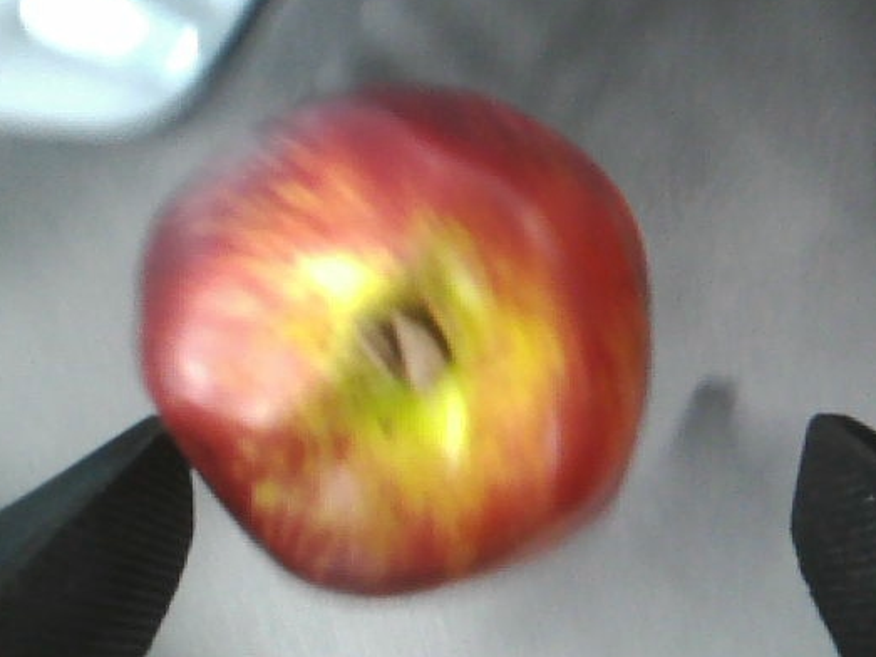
**Distance of the dark-red apple seen at (397, 337) from the gripper fingertips? Roughly is fine.**
Approximately 32 millimetres.

